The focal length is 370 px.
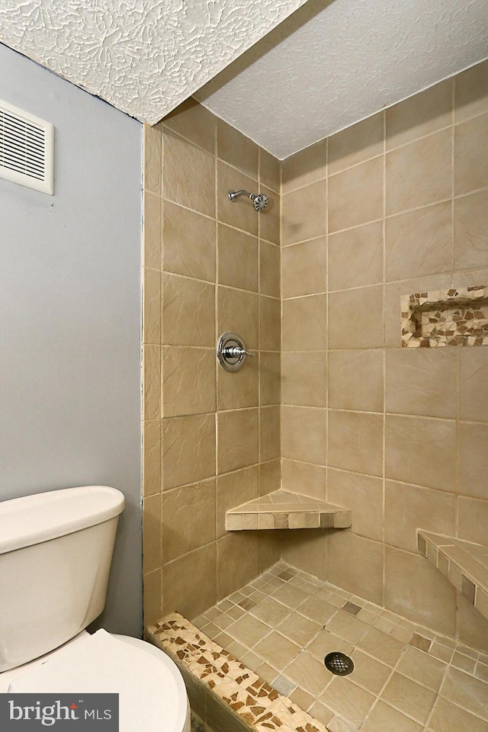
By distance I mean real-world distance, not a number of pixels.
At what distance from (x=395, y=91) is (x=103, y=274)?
1.34m

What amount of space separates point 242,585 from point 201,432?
0.79 m

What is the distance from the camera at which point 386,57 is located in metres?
1.30

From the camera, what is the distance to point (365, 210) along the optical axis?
1635 millimetres

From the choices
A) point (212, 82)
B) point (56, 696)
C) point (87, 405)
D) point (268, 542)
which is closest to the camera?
point (56, 696)

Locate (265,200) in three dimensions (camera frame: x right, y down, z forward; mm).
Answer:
(98, -743, 1682)

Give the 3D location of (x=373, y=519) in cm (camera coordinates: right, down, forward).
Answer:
(56, 66, 161)

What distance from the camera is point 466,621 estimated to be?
137 centimetres

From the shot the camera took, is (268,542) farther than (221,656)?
Yes

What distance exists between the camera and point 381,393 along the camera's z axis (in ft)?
5.18

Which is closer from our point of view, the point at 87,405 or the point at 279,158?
the point at 87,405

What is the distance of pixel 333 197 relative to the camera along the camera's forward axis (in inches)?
68.6

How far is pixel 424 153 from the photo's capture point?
147 cm

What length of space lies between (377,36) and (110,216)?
1.05 metres

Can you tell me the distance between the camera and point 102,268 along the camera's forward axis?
1.24 m

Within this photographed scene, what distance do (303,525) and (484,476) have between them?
2.44ft

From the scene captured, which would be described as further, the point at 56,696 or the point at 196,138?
the point at 196,138

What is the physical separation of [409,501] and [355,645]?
56 centimetres

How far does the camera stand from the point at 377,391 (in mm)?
1590

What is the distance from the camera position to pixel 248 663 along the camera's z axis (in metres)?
1.28

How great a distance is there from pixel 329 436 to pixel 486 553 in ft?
2.32

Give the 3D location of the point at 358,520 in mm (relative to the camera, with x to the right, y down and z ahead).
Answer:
(509, 685, 1658)

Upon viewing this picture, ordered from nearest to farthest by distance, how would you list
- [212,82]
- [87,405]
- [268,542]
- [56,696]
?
[56,696]
[87,405]
[212,82]
[268,542]
